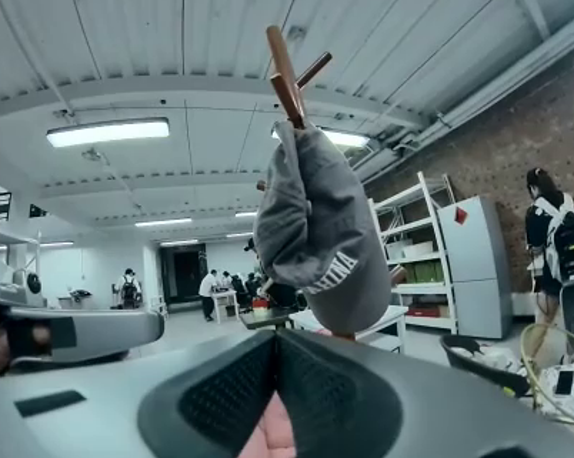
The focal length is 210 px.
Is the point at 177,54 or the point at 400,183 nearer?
the point at 177,54

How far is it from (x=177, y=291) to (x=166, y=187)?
304.7cm

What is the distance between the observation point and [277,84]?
0.837 feet

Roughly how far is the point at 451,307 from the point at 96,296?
21.577ft

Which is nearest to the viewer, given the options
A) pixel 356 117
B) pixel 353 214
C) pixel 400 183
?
pixel 353 214

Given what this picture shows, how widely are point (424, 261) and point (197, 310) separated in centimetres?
566.4

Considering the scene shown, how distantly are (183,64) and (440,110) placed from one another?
3116mm

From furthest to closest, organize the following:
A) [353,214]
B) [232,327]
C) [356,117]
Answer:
1. [232,327]
2. [356,117]
3. [353,214]

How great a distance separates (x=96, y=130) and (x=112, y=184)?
1.732 metres

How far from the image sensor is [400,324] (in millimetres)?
1268

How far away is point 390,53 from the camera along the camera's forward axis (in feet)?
4.948

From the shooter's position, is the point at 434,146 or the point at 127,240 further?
the point at 127,240

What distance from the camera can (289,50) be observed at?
1420mm

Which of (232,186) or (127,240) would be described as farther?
(127,240)

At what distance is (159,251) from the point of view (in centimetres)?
490.0

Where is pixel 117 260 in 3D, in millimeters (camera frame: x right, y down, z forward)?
(-3945, 745, 4178)

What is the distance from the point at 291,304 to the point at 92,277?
190.69 inches

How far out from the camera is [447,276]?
197.4 centimetres

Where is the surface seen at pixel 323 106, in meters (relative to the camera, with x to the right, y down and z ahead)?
(0.360, -1.190, 1.902)

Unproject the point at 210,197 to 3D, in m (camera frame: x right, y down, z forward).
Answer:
(-1.451, -0.599, 3.905)

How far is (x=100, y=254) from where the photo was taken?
405.1cm

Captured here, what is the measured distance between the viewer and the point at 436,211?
2162 mm

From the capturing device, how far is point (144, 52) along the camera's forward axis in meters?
1.111
